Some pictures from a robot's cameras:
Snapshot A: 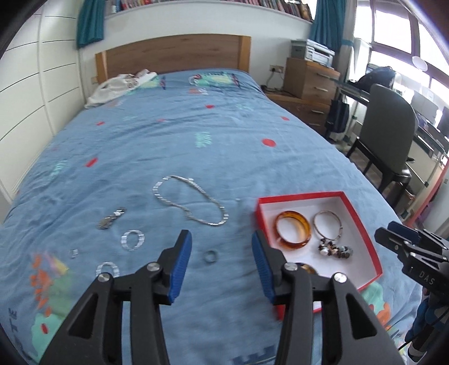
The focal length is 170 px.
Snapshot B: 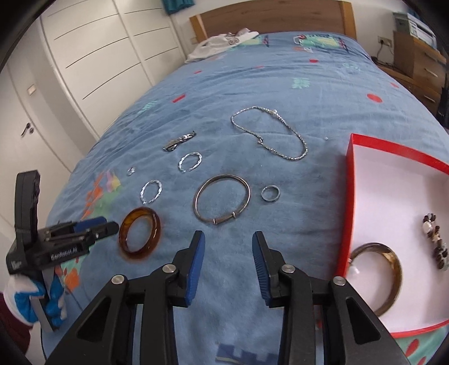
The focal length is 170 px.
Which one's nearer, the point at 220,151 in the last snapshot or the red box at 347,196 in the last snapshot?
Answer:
the red box at 347,196 in the last snapshot
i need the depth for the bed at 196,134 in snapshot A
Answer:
about 0.521 m
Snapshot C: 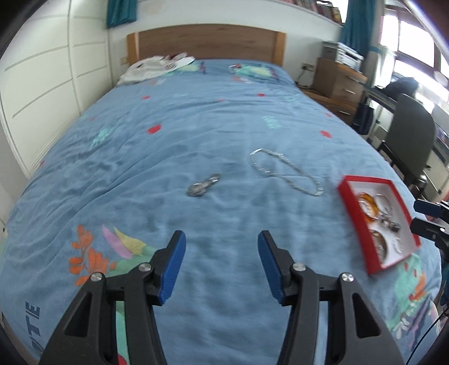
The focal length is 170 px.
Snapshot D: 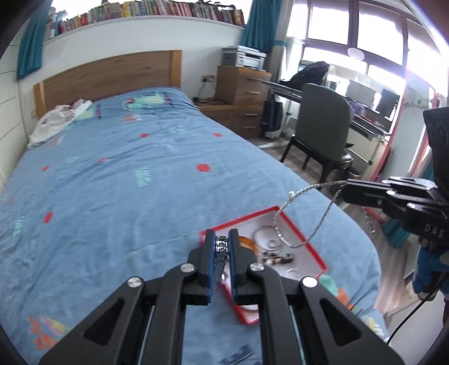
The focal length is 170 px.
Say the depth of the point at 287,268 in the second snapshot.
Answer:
about 0.072 m
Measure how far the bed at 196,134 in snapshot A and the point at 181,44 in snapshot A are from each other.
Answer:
about 1.374 m
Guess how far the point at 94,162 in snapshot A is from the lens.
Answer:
about 0.400 m
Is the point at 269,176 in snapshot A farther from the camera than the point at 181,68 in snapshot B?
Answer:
nope
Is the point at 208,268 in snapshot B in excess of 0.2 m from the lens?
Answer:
nope
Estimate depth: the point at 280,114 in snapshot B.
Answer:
about 0.273 m
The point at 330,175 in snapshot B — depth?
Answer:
about 0.174 m
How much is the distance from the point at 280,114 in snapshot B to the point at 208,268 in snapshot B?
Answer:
about 0.264 m
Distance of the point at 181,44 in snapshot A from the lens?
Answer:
about 1.160 m
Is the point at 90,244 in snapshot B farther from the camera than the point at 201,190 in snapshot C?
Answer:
nope
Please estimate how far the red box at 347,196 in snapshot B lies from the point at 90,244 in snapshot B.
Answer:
about 0.284 m
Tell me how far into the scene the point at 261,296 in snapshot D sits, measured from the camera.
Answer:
about 0.065 m
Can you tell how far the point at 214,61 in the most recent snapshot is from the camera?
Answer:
about 1.558 m
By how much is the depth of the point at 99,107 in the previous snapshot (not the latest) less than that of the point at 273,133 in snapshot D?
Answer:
1.281 m
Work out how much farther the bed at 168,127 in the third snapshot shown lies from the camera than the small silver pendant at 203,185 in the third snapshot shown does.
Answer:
about 0.138 m
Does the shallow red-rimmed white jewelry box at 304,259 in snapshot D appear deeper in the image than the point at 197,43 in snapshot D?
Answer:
nope
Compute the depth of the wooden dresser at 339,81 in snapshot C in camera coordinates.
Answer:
about 1.179 m
